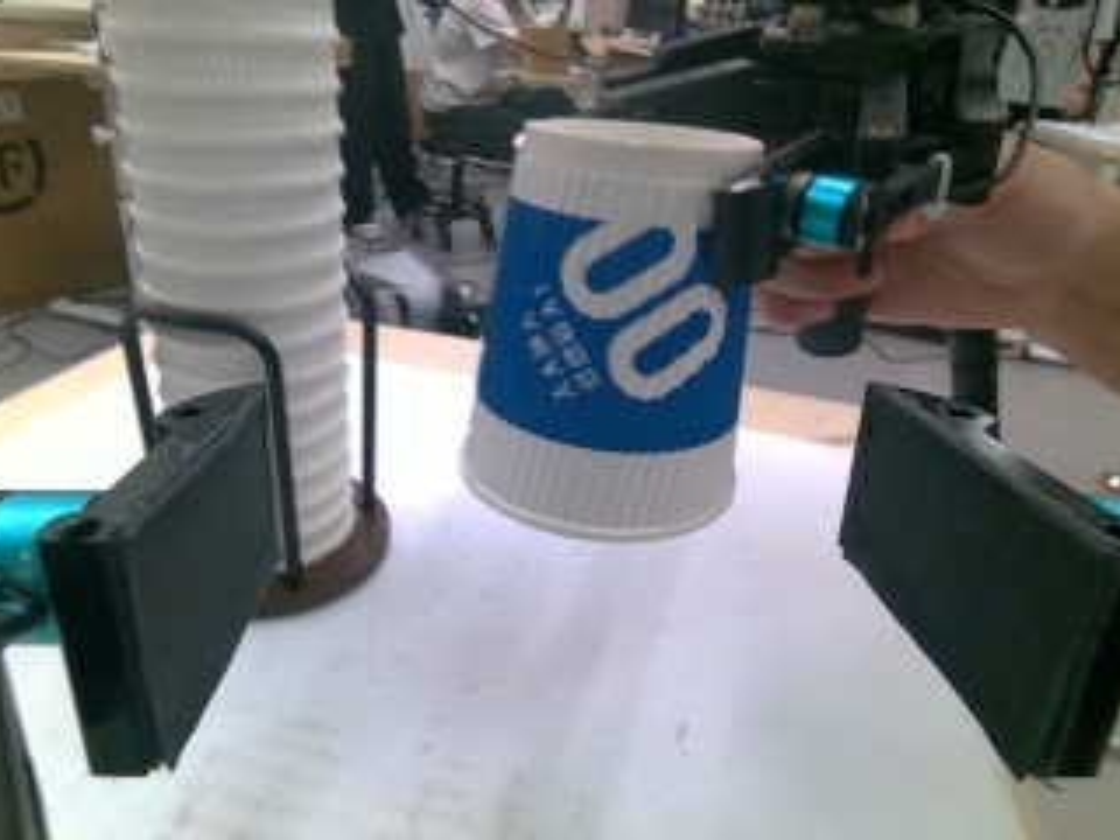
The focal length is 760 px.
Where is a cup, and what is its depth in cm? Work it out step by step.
Position in the image: (600, 446)
Edge pixels: (492, 320), (743, 341)
Size in the image = sqrt((743 - 492)**2 + (341 - 320)**2) = 252 px
Actual size ~ 6.2 cm
Distance = focal length * actual size / size in the image = 760 * 6.2 / 252 = 18.7 cm
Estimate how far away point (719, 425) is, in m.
0.191
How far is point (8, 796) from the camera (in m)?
0.045
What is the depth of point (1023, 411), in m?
2.111
